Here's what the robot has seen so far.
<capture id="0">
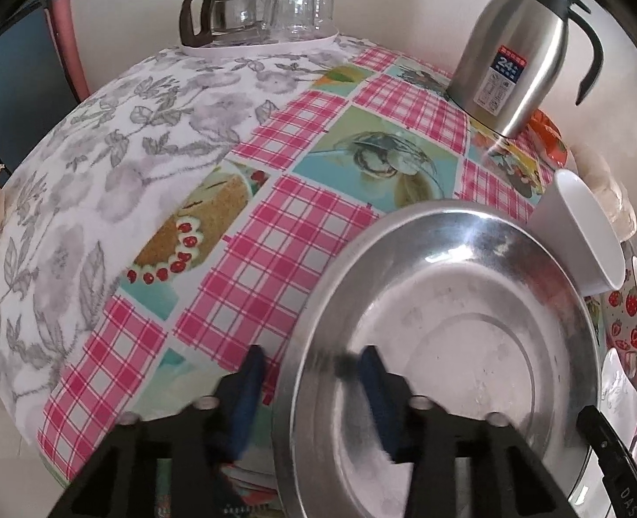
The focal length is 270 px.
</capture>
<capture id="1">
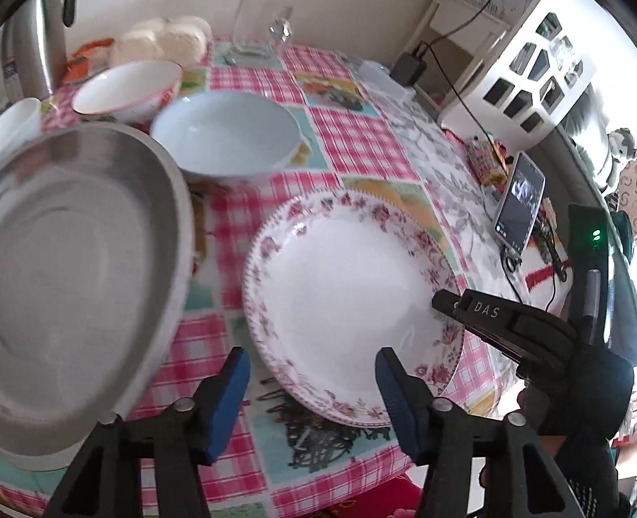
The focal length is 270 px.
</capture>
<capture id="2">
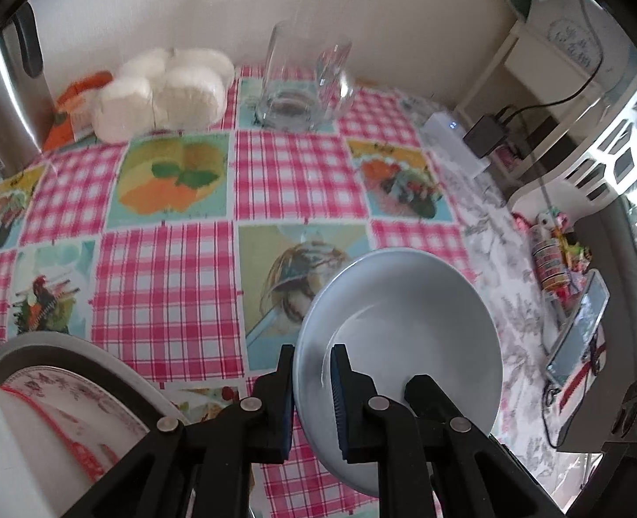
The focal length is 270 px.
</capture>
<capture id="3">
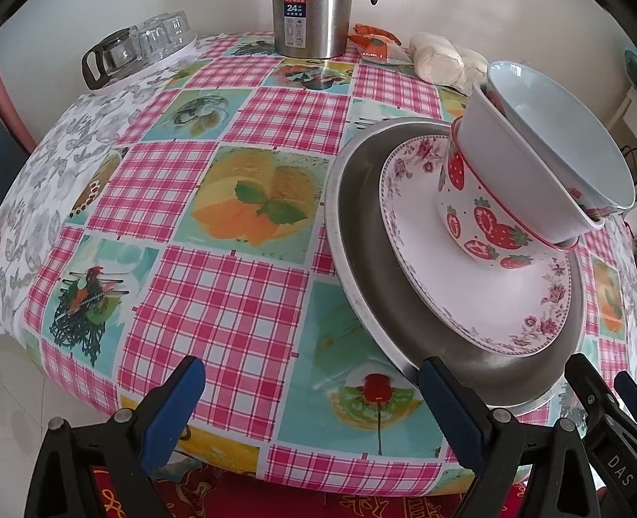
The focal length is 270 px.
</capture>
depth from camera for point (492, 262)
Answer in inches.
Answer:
5.9 in
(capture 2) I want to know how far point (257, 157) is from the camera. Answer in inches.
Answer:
9.7 in
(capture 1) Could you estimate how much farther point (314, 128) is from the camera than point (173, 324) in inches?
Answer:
7.4 in
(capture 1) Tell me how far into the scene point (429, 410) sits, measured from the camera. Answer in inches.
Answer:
2.8 in
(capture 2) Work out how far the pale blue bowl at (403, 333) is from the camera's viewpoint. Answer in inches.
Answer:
5.6 in
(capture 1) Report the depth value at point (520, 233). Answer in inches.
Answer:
12.5 in
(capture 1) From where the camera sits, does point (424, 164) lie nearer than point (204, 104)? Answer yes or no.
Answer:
no
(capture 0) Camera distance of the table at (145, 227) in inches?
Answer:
5.8 in
